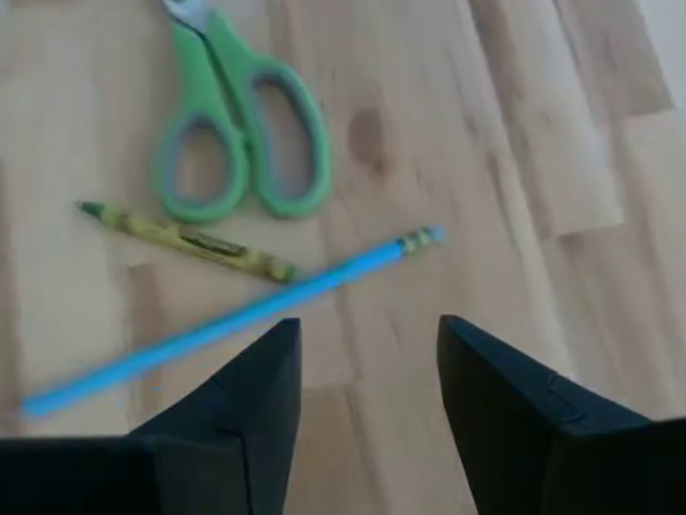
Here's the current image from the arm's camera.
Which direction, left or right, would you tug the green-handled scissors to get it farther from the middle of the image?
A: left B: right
A: left
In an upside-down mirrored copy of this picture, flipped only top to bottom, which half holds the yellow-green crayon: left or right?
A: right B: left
B: left
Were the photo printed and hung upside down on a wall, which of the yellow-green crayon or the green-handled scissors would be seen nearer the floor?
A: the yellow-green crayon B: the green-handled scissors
B: the green-handled scissors
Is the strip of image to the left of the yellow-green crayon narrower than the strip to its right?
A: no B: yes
B: yes
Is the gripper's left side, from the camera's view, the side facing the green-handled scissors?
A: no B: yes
B: yes
